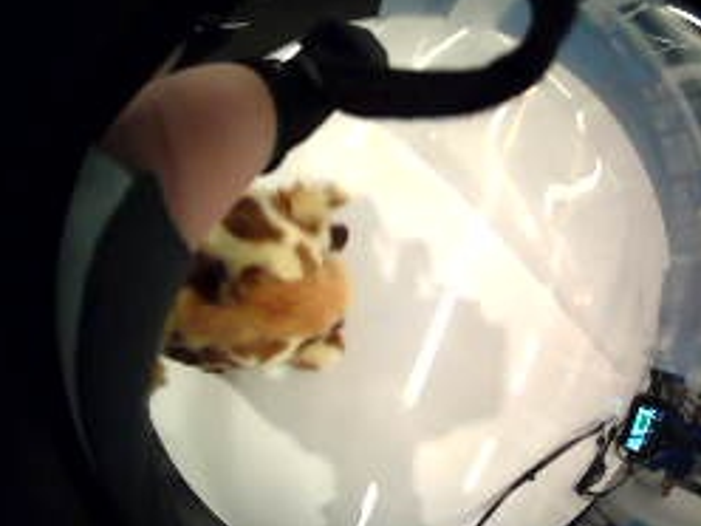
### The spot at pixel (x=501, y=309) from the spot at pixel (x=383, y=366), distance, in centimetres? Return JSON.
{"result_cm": 11.9}

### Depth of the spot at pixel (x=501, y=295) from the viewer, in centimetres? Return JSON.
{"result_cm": 17.6}

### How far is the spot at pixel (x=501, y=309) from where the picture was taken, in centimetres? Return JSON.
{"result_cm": 17.5}

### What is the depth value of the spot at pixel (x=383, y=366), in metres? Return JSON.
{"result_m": 0.168}

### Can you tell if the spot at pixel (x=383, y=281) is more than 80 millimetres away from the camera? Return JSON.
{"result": true}

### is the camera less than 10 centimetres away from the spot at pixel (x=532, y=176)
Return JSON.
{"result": false}

